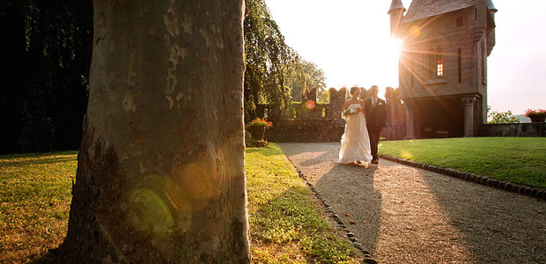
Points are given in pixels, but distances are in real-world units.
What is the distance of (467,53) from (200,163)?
69.0 ft

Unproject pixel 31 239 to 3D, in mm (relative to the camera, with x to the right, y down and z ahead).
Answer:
(-2166, 966, 2373)

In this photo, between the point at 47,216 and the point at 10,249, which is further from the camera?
the point at 47,216

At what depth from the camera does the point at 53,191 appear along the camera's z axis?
4.04 meters

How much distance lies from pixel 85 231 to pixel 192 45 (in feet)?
4.16

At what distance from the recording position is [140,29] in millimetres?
1450

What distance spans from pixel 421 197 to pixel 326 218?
2.17 metres

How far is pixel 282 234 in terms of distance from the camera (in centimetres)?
262

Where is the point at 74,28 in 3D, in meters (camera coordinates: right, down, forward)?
(-5.46, -2.85, 7.29)

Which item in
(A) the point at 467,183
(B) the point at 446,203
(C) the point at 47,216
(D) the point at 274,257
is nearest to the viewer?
(D) the point at 274,257

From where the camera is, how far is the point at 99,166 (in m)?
1.51

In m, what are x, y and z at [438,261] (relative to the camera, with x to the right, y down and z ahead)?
(1.44, 1.13, 2.31)

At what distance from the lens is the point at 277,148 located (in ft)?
43.4

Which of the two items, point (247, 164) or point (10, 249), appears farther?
point (247, 164)

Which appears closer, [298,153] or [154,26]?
[154,26]

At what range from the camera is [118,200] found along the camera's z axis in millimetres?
1472

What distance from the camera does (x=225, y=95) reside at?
1.64 meters

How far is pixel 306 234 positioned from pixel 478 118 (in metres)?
21.2

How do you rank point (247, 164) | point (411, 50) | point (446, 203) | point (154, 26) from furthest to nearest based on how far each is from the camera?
point (411, 50)
point (247, 164)
point (446, 203)
point (154, 26)

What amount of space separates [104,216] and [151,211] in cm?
30

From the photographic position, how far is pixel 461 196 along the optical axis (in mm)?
4445

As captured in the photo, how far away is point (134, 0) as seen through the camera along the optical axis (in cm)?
146

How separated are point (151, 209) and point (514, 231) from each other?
3.82 m
